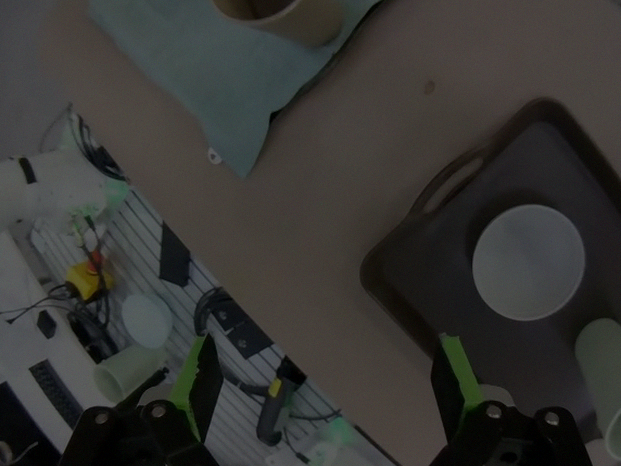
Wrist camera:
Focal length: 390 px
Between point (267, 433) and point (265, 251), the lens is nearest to point (265, 251).
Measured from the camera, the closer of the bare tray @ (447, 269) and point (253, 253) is the bare tray @ (447, 269).
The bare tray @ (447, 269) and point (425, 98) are 18.6 centimeters apart.
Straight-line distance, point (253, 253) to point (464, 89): 31.3 centimeters.
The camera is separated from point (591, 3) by 29.8 centimeters.
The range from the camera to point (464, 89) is 37.0 centimeters.
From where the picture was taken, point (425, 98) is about 38.5 centimeters away.
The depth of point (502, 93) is 35.8 centimeters.
